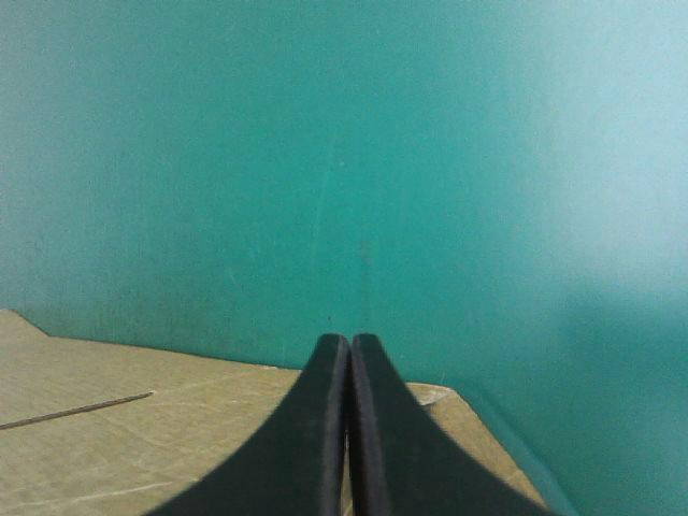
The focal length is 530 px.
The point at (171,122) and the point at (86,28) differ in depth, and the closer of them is the point at (171,122).
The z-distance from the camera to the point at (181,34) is 0.327 metres.
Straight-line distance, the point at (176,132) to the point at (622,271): 0.261 metres.
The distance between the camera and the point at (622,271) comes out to 0.168 metres.
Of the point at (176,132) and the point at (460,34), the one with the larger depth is the point at (176,132).
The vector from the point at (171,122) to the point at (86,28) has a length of 0.140 metres.
